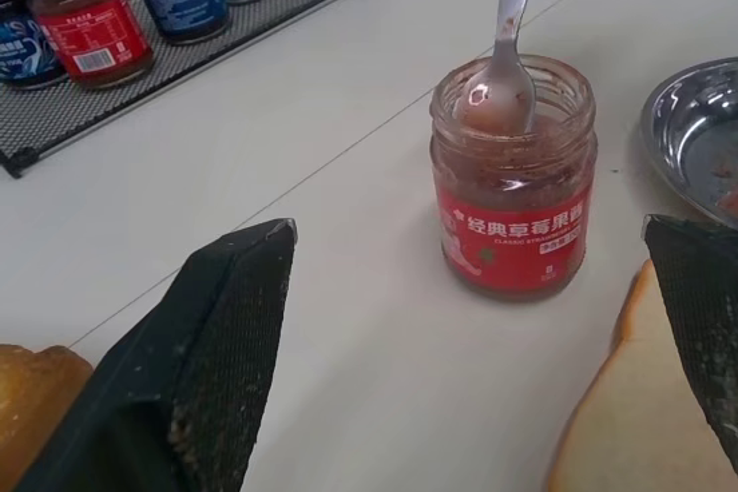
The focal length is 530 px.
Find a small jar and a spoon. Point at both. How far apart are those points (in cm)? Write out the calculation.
Small jar: at (512, 191), depth ≈ 17.1 cm
Spoon: at (495, 104), depth ≈ 17.3 cm
Offset across the image ≈ 2.9 cm
Depth offset = 17.3 - 17.1 = 0.2 cm
Straight-line distance = √(offset across the image² + depth offset²) = √(2.9² + 0.2²) = 2.9 cm
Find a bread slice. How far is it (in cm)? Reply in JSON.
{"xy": [639, 445], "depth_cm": 15.0}
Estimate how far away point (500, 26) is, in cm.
18.6
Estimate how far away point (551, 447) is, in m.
0.165
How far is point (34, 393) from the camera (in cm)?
16.9
